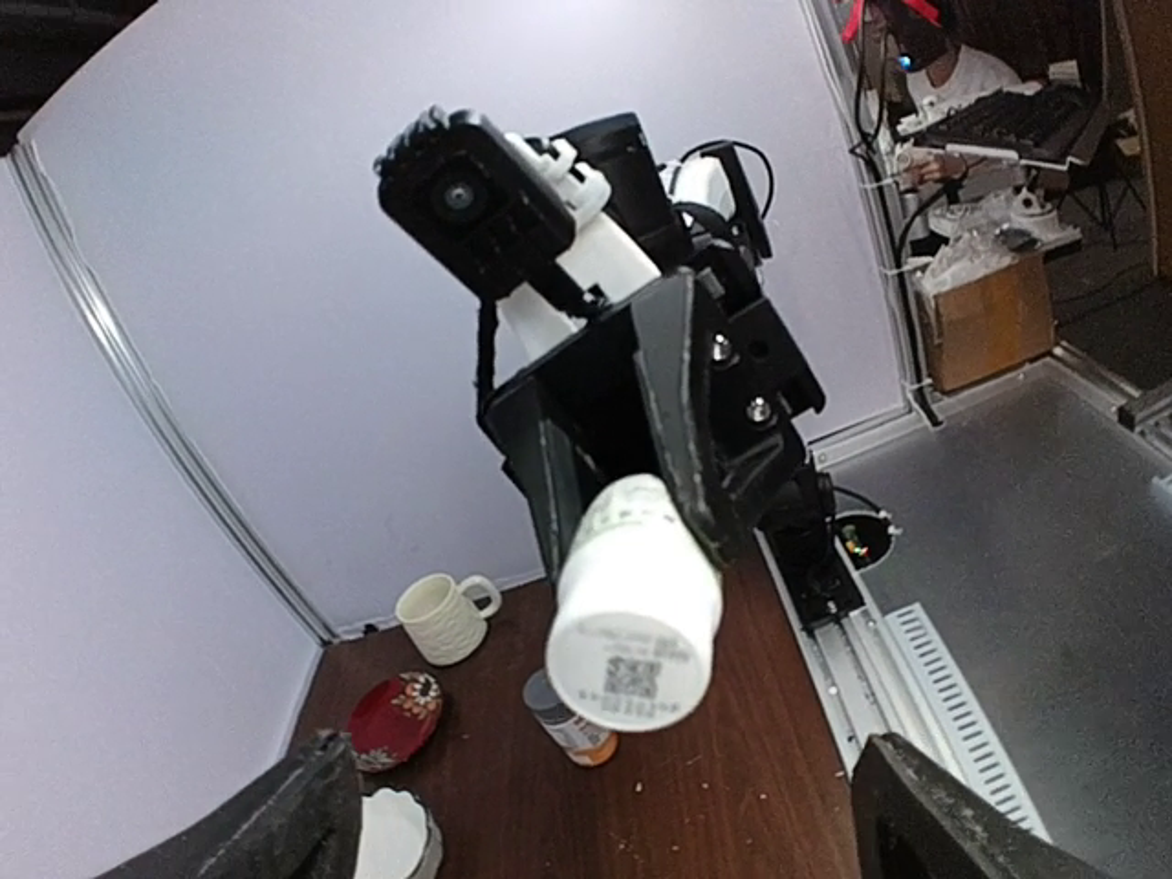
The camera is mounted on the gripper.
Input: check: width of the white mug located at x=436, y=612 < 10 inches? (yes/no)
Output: yes
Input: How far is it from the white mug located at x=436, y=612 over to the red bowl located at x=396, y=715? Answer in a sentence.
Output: The 3D distance between the white mug located at x=436, y=612 and the red bowl located at x=396, y=715 comes to 5.9 inches.
